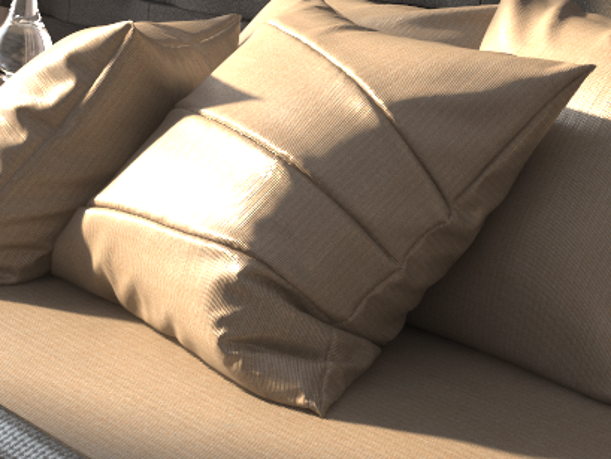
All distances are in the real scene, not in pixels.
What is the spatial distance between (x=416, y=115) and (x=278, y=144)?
0.53 feet

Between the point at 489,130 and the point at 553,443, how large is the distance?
0.37 meters

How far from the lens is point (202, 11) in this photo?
133 inches

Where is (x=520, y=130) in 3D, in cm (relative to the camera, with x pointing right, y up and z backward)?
(25, 12, -155)

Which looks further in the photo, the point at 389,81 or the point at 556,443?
the point at 389,81

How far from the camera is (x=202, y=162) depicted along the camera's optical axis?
1615 millimetres

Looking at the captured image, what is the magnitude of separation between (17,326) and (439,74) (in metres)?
0.59

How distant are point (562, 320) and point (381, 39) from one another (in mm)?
422

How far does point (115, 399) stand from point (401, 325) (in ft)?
1.21

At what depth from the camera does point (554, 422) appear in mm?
1460

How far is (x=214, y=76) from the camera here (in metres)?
1.77

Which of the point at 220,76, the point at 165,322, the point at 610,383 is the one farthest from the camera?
the point at 220,76

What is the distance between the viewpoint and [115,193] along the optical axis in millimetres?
1726

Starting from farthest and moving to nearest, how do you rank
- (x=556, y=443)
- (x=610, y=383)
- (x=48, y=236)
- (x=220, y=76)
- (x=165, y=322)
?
1. (x=48, y=236)
2. (x=220, y=76)
3. (x=165, y=322)
4. (x=610, y=383)
5. (x=556, y=443)

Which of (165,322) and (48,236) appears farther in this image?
(48,236)

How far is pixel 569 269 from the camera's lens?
155 centimetres

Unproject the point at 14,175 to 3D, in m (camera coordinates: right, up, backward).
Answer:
(-0.37, 0.07, -1.83)

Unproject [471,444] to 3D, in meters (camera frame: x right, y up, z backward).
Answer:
(0.17, -0.22, -1.38)

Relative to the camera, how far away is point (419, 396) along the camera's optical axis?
1522 millimetres

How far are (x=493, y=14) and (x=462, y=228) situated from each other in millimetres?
573

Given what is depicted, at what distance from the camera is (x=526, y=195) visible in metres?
1.62

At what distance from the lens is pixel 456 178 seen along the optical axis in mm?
1545
